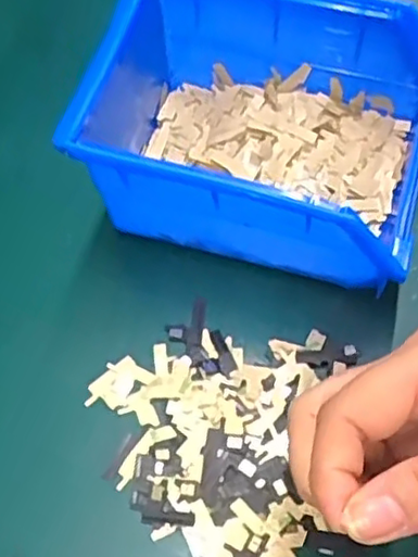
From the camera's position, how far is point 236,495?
0.263 metres

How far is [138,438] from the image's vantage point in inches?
11.11

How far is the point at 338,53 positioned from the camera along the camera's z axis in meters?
0.316

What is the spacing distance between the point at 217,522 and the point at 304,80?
0.659 ft

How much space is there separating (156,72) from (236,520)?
0.724ft

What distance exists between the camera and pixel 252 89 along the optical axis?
339mm

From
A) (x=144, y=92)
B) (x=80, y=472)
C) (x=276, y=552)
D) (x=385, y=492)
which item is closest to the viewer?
(x=385, y=492)

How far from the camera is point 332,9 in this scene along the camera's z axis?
0.979 feet

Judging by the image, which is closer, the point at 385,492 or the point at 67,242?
the point at 385,492

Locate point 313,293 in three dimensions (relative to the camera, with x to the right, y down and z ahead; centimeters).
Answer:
(4.7, 0.7, 31.1)

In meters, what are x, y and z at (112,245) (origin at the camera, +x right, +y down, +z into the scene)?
(-0.044, -0.015, 0.327)

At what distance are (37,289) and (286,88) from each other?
5.81 inches

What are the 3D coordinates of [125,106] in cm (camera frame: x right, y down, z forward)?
(-4.0, -8.2, 34.7)

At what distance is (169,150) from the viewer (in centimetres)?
34.2

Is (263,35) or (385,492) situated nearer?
(385,492)

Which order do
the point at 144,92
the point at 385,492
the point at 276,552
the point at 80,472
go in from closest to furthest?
1. the point at 385,492
2. the point at 276,552
3. the point at 80,472
4. the point at 144,92

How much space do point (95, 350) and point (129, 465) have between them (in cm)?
5.7

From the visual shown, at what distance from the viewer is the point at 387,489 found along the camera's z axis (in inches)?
7.47

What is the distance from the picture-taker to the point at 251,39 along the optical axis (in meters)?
0.325

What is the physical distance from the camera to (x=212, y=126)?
34.1 cm

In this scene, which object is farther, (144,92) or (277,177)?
(144,92)

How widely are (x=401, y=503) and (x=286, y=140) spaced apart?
0.603 feet
